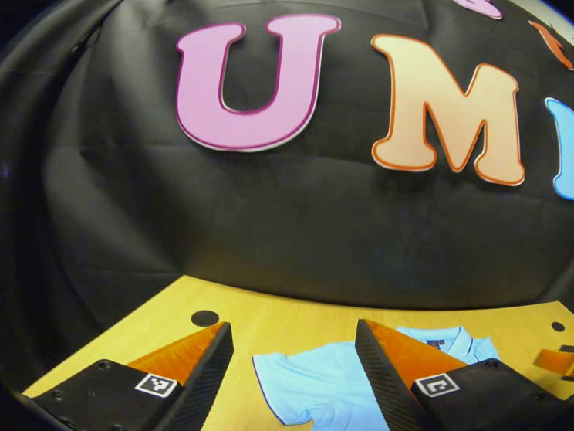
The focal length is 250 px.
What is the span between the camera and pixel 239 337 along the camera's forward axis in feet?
1.16

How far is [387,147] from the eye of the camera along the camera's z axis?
1.149 ft

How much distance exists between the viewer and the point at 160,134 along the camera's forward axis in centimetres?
40.8

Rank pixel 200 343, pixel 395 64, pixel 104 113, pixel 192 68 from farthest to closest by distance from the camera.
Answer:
1. pixel 104 113
2. pixel 192 68
3. pixel 395 64
4. pixel 200 343

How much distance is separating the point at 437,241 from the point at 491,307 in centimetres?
29.1

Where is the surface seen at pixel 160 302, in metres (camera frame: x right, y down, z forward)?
(-0.255, 0.194, 0.417)

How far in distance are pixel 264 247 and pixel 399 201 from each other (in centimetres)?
25.4

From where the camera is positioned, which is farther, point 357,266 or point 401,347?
point 357,266

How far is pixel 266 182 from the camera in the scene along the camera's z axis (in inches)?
15.86

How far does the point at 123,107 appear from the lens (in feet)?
1.33

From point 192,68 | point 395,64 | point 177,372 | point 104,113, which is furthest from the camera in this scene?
point 104,113

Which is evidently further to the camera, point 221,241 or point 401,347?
point 221,241

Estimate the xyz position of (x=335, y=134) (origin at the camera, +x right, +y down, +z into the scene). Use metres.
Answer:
(0.074, -0.145, 0.362)

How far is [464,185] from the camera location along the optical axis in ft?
1.13

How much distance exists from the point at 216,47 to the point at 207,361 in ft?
1.70

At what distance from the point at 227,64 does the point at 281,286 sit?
1.616 ft

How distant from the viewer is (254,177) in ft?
1.32

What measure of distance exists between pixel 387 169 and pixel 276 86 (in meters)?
0.24

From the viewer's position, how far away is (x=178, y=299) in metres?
0.44

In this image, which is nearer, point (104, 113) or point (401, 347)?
point (401, 347)

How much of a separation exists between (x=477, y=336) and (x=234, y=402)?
0.44m

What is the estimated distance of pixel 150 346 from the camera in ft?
0.97

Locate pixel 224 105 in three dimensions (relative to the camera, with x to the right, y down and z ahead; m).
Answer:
(-0.109, -0.214, 0.375)
